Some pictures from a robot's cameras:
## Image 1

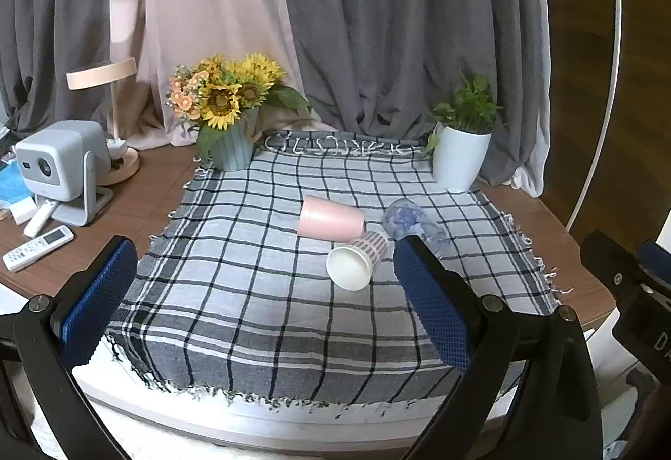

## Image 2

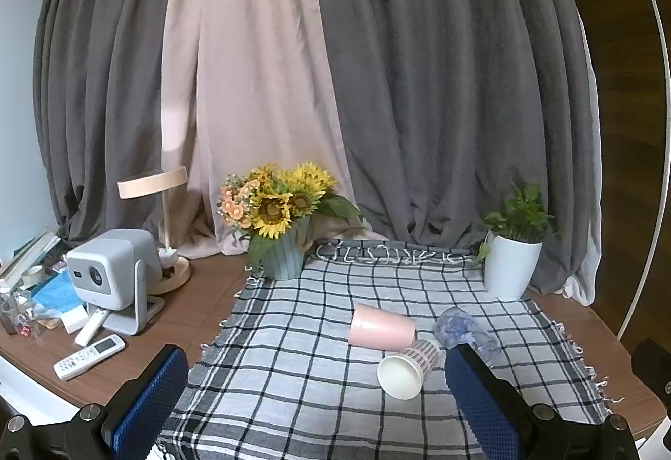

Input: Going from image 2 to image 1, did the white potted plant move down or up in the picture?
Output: up
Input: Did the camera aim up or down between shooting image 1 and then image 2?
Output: up
